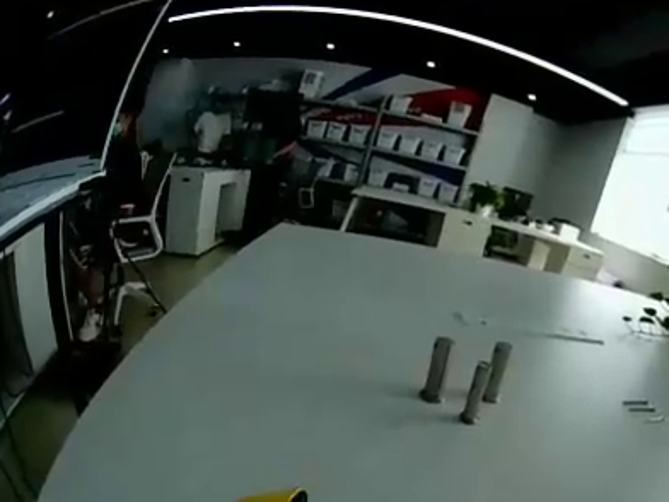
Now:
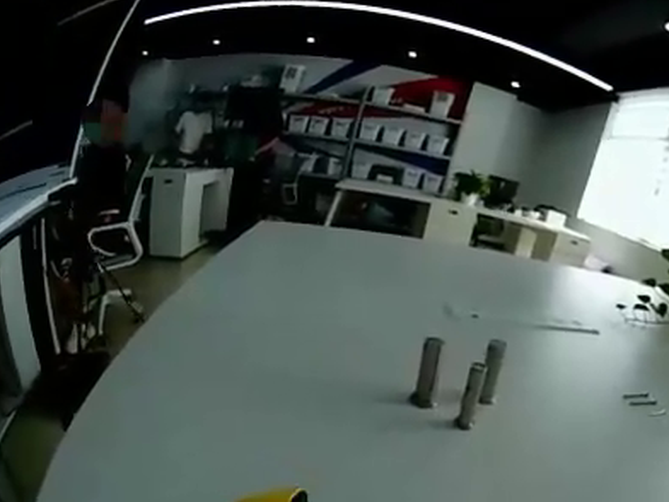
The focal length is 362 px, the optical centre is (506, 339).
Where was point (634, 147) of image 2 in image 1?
[647, 163]
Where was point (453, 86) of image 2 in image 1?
[470, 97]
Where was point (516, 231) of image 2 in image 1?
[529, 243]
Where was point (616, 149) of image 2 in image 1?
[631, 164]
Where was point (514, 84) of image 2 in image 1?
[531, 97]
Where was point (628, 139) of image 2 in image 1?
[643, 154]
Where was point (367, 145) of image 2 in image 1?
[384, 154]
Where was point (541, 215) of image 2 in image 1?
[555, 229]
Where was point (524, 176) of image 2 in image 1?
[539, 189]
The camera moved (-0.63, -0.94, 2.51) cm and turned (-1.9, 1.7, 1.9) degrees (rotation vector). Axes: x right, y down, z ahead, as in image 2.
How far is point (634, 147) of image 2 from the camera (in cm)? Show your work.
Match in image 1: (647, 163)
Lens distortion: too large to triangulate
Estimated depth ~ 366.3 cm
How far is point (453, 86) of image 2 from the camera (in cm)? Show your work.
Match in image 1: (470, 97)
Lens distortion: too large to triangulate
Estimated depth ~ 478.3 cm
